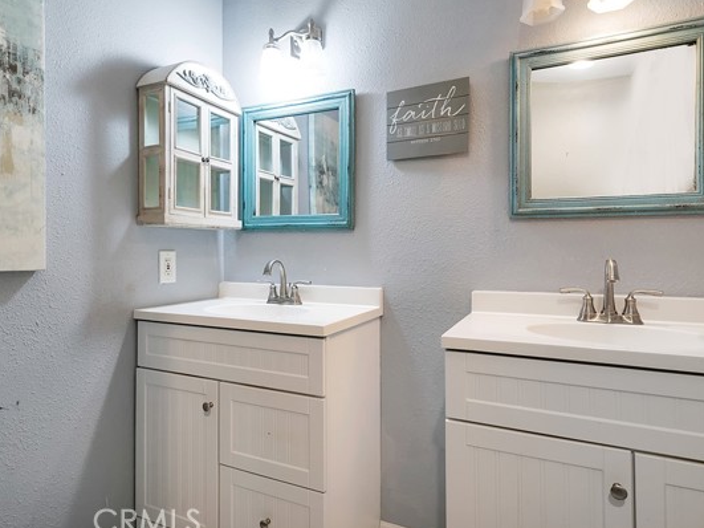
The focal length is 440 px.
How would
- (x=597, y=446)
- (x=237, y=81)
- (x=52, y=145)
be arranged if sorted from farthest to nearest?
1. (x=237, y=81)
2. (x=52, y=145)
3. (x=597, y=446)

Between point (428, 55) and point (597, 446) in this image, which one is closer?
point (597, 446)

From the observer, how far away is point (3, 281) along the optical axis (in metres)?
1.12

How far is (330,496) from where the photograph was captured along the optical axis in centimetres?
124

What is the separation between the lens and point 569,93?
4.44 feet

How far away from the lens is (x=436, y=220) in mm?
1513

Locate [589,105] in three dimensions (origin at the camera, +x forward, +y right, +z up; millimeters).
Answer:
(1335, 708, 474)

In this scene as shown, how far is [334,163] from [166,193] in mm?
611

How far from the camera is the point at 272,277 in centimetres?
180

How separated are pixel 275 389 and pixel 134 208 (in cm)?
79

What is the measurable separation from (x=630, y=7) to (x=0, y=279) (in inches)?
74.7

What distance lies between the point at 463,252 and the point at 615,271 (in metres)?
0.43

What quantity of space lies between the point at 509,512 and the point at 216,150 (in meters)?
1.47

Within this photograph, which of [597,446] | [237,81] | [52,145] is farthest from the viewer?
[237,81]

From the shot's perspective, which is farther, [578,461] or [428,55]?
[428,55]

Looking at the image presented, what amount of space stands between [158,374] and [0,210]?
0.67 metres

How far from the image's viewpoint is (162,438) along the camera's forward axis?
4.70 ft

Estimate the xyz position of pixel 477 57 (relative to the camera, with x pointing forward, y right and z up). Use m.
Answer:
(1.46, 0.42, 0.68)

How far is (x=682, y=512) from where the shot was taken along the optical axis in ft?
3.02

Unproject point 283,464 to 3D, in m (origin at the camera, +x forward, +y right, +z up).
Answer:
(1.25, -0.20, -0.57)

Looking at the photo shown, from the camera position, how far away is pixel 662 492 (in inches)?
36.8

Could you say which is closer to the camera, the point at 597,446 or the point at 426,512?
the point at 597,446

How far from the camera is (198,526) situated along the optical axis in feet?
4.51
